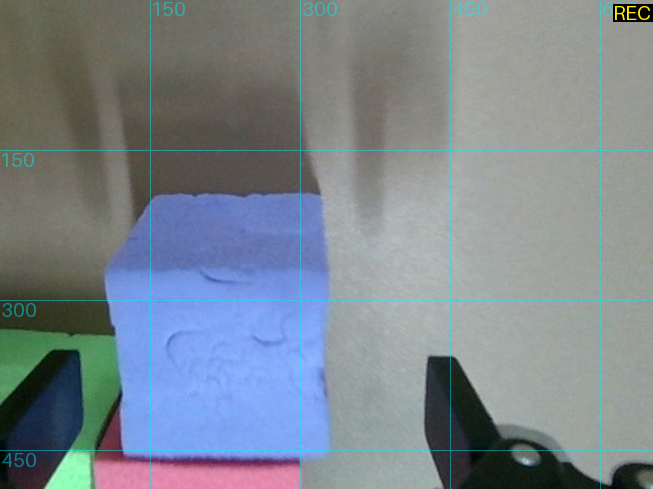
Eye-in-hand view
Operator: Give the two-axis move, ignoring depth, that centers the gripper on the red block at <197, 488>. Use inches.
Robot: Jog 1 inch left and 1 inch down.
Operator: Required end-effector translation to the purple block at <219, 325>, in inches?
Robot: The fingertips need to go 0 inches left, 1 inch up and 1 inch back.
